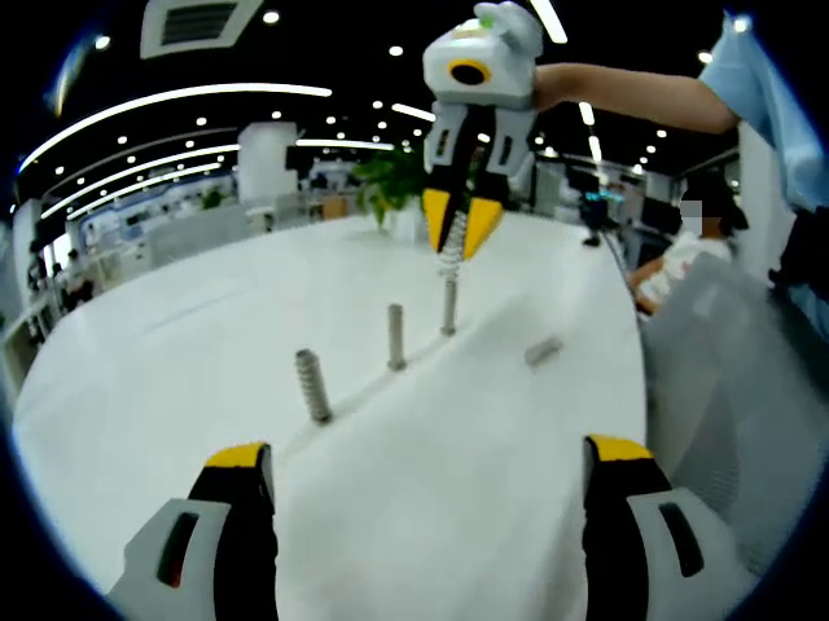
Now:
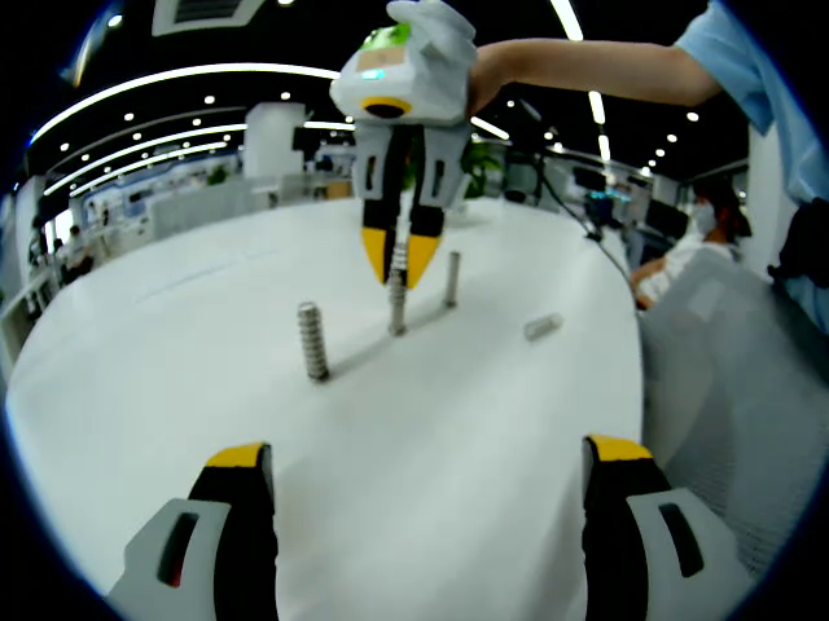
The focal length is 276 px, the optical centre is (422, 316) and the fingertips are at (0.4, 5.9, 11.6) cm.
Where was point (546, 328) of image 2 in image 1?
[549, 350]
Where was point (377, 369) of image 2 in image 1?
[379, 407]
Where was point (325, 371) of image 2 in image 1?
[327, 414]
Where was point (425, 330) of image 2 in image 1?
[426, 361]
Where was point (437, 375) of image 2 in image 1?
[439, 410]
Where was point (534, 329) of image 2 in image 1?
[537, 353]
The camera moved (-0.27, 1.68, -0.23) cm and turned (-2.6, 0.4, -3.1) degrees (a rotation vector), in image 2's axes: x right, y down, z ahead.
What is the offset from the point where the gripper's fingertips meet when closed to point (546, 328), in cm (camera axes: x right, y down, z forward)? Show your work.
In image 1: (549, 350)
Lens distortion: too large to triangulate
Estimated depth ≈ 25.4 cm
Right of the camera ≈ 12.3 cm
Down from the camera ≈ 1.1 cm
Offset = (right, down, depth) - fingertips = (12.3, 1.1, 25.4) - (0.4, 5.9, 11.6) = (11.9, -4.8, 13.8) cm
If I closed now, would that point be between the fingertips? no
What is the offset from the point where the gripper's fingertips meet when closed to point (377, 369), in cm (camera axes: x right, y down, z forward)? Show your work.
In image 1: (379, 407)
Lens distortion: too large to triangulate
Estimated depth ≈ 19.9 cm
Right of the camera = (x - centre x) · depth / focal length = (377 - 422) · 19.9 / 276 = -3.2 cm
Down from the camera = (y - centre y) · depth / focal length = (369 - 316) · 19.9 / 276 = 3.8 cm
Offset = (right, down, depth) - fingertips = (-3.2, 3.8, 19.9) - (0.4, 5.9, 11.6) = (-3.6, -2.1, 8.3) cm
If I closed now, would that point be between the fingertips? no
